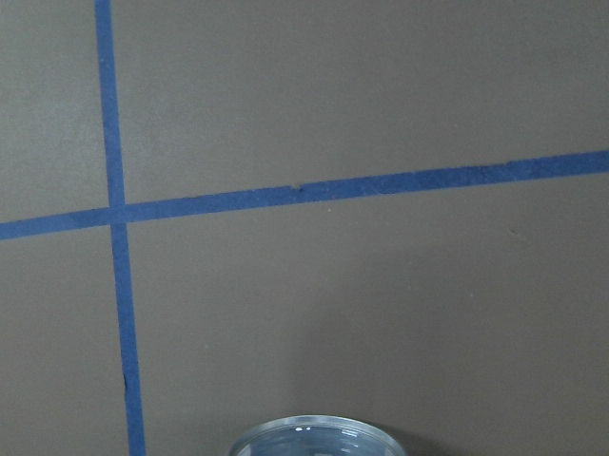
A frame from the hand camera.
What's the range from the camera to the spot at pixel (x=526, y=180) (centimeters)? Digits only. 20.6
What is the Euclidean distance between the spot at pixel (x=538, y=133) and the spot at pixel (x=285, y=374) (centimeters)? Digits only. 17.0
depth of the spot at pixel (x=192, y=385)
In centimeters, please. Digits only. 23.8
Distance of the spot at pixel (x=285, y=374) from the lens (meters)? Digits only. 0.228
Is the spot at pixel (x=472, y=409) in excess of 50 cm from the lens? no
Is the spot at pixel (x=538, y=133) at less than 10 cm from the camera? no
